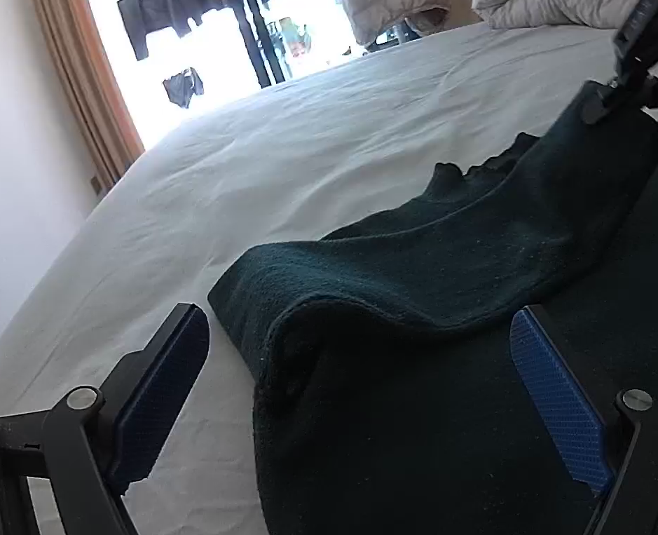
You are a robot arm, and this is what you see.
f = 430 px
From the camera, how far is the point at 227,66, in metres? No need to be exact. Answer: about 3.20 m
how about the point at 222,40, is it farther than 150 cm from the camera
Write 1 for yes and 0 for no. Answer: 1
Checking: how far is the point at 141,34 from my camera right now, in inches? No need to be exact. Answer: about 113 in
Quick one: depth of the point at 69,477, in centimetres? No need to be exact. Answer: about 5 cm
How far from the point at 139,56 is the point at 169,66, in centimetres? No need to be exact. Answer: about 27 cm
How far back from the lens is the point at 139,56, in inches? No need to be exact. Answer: about 116 in
